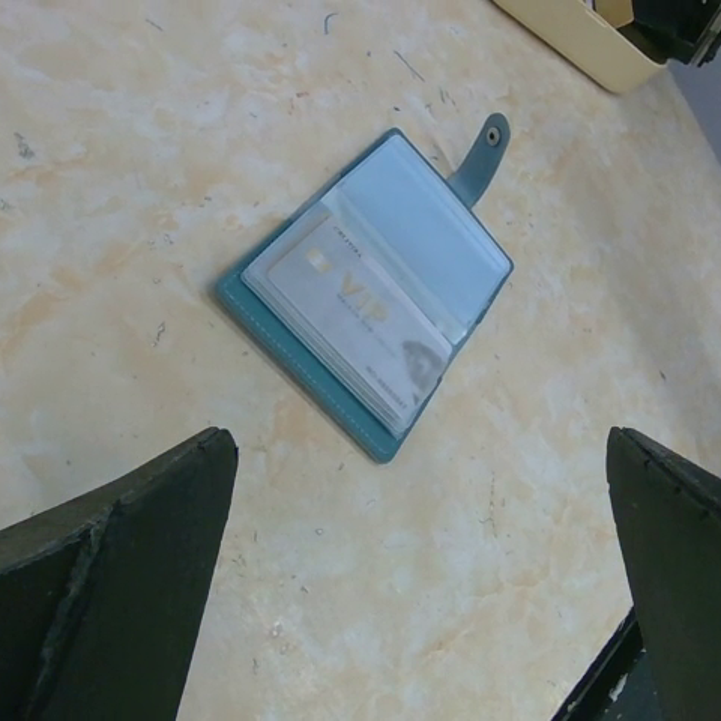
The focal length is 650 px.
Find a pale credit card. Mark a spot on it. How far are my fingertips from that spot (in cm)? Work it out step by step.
Where the fingertips would meet: pixel (417, 445), depth ≈ 14.9 cm
Pale credit card: pixel (329, 278), depth ≈ 28.3 cm
Forward = object depth − fingertip depth = 28.3 − 14.9 = 13.4 cm
Right of the fingertips ≈ -3.8 cm
Down from the fingertips ≈ -5.5 cm
Straight-line distance = √(forward² + right² + down²) = √(13.4² + (-3.8)² + (-5.5)²) = 15.0 cm
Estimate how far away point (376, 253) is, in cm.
30.8
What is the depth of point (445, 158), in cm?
37.8
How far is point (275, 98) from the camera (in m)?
0.313
